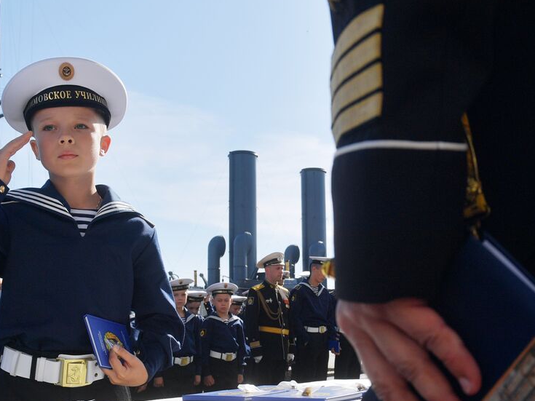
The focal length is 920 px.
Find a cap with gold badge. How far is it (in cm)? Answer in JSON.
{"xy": [64, 90], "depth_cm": 199.6}
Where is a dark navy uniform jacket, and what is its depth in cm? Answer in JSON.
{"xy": [56, 268], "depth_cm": 191.7}
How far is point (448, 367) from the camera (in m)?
0.959
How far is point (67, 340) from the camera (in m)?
1.881
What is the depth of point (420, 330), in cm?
96.5
